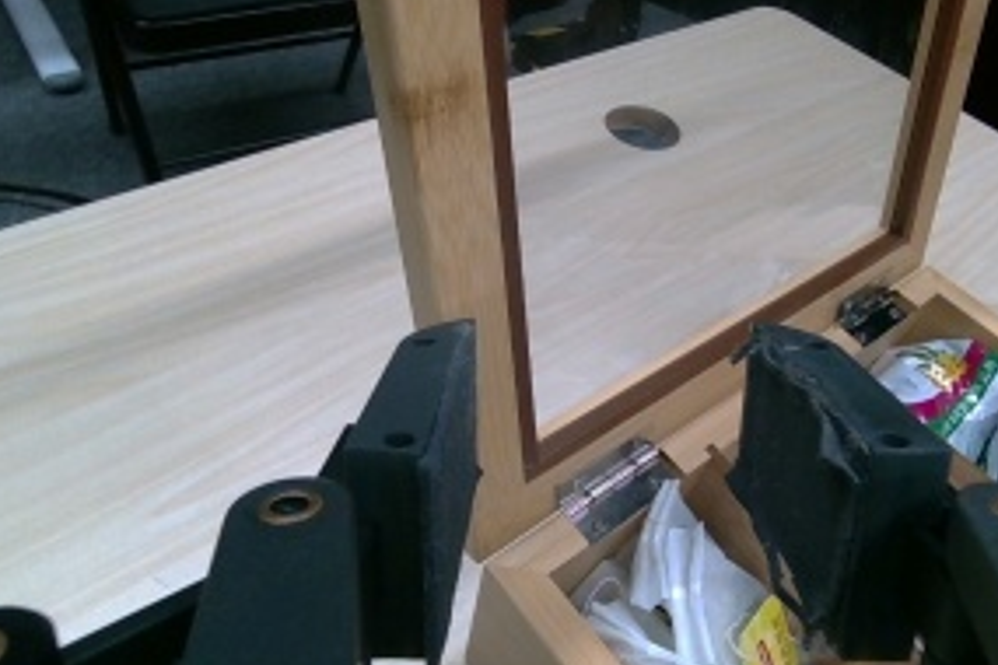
width check, the hinge at [614, 488] vs 4.3 cm: is it wider
[a] Yes [b] No
b
How far is the yellow tag at [768, 649] from me, looking through this camera?
[a] 21 cm [b] 42 cm
a
